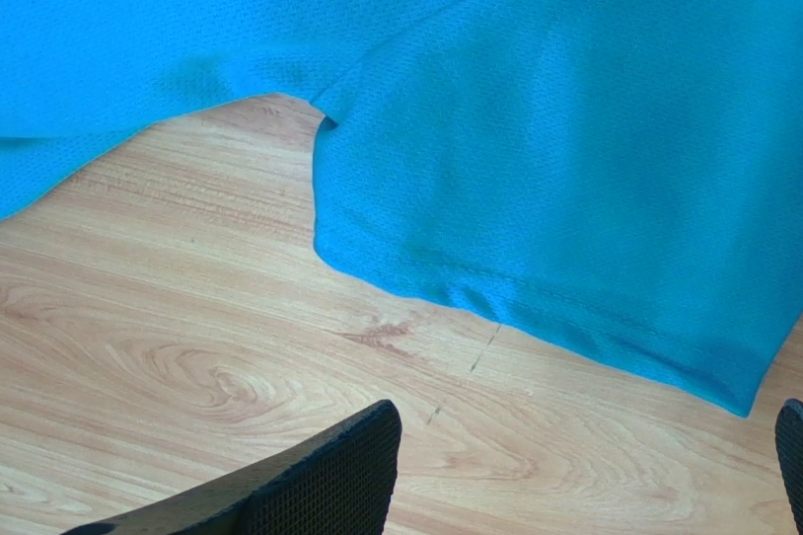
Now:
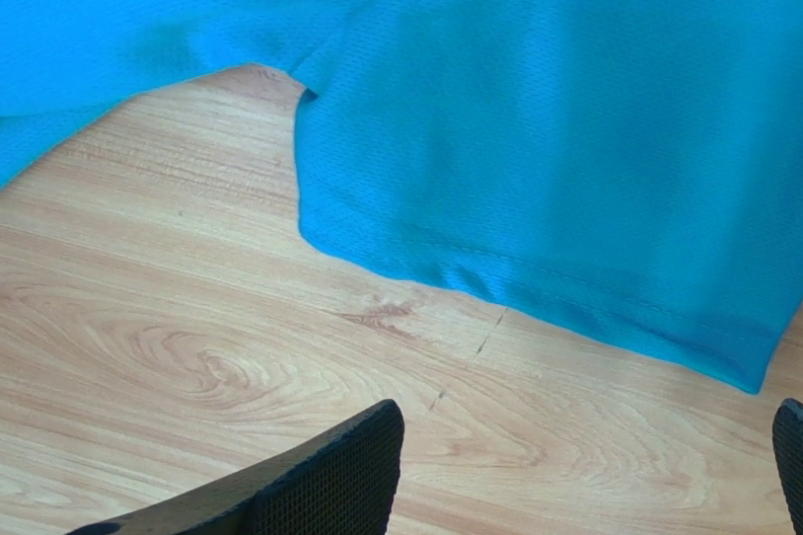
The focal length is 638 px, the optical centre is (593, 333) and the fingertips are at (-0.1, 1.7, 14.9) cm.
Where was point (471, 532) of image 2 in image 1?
out of view
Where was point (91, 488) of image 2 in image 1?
[111, 496]
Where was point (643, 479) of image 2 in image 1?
[632, 492]
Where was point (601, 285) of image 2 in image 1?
[600, 308]
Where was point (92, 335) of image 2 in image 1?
[111, 352]
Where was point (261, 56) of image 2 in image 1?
[286, 87]
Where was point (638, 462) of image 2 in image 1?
[627, 475]
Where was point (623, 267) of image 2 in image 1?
[622, 291]
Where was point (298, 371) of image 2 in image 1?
[303, 387]
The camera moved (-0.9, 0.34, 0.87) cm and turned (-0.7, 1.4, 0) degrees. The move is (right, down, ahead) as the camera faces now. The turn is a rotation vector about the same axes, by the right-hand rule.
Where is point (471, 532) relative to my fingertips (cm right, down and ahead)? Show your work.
Match in image 1: out of view, so can't triangulate
Estimated depth ≈ 23.7 cm
Right of the camera = (x - centre x) * depth / focal length = (471 - 593) * 23.7 / 638 = -4.5 cm
Down from the camera = (y - centre y) * depth / focal length = (532 - 333) * 23.7 / 638 = 7.4 cm
Offset = (right, down, depth) - fingertips = (-4.5, 7.4, 23.7) - (-0.1, 1.7, 14.9) = (-4.4, 5.7, 8.8) cm
Would the fingertips close on that exact spot? no
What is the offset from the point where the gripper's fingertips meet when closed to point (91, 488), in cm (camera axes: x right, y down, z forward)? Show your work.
Match in image 1: (111, 496)
Lens distortion: small
With the camera's turn undone = (111, 496) rotated by (0.7, -1.4, 0) degrees = (88, 491)
Disparity in x = 88 - 91 = -3 px, too small to triangulate
Estimated depth ≈ 24.7 cm
Right of the camera ≈ -19.7 cm
Down from the camera ≈ 6.1 cm
Offset = (right, down, depth) - fingertips = (-19.7, 6.1, 24.7) - (-0.1, 1.7, 14.9) = (-19.6, 4.4, 9.8) cm
Would the fingertips close on that exact spot? no
